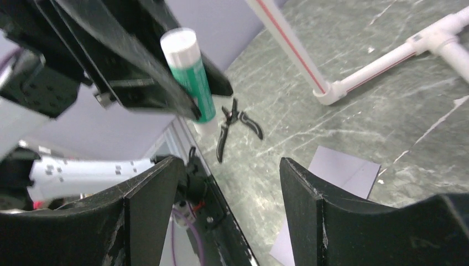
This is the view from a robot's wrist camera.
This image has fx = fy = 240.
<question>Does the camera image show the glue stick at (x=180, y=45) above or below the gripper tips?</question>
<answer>above</answer>
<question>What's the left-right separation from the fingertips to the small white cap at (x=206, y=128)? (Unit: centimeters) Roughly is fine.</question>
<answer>left 2</answer>
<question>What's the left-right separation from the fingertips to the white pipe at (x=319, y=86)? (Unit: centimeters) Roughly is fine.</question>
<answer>right 15</answer>
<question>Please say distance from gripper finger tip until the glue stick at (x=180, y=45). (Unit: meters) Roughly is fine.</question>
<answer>0.07</answer>
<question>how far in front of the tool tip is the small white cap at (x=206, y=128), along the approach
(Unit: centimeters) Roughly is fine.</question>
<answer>3</answer>
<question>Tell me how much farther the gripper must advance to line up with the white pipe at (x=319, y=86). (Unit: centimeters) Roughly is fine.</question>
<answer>25</answer>
